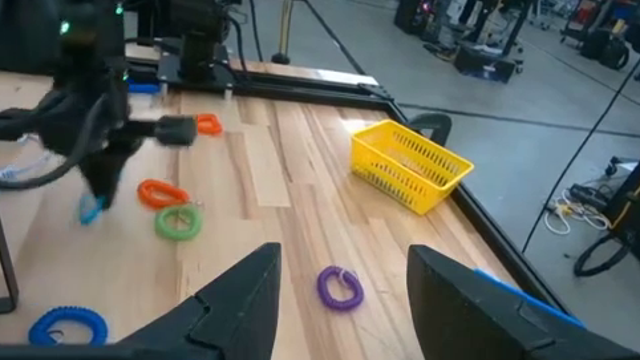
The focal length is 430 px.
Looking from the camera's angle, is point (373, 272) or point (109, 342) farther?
point (373, 272)

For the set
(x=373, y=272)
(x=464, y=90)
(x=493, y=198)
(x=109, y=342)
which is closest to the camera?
(x=109, y=342)

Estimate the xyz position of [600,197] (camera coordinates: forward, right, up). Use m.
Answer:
(2.516, 1.631, -0.100)

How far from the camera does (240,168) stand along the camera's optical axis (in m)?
0.574

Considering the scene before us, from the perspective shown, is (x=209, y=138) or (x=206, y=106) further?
(x=206, y=106)

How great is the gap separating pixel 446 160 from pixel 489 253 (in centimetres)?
15.2

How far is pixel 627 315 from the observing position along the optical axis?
1.816m

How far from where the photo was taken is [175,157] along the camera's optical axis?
1.832 feet

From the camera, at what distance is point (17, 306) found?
0.337m

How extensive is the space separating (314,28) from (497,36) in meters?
1.939

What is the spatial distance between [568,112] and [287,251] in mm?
4272

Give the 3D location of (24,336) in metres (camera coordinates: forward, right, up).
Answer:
(0.318, -0.225, -0.119)

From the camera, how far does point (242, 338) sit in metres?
0.069

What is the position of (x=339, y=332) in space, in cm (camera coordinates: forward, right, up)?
(39.3, 1.8, -14.0)

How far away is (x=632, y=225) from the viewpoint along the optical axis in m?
2.178

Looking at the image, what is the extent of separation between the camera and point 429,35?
4767 millimetres

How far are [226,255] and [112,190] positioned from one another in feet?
0.432

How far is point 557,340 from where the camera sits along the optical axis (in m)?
0.061

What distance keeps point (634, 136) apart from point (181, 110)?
4379mm

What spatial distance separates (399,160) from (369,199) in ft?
0.411

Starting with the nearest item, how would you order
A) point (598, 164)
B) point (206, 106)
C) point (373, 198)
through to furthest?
point (373, 198) → point (206, 106) → point (598, 164)

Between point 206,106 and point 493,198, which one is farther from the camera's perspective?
point 493,198

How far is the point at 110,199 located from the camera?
1.416ft
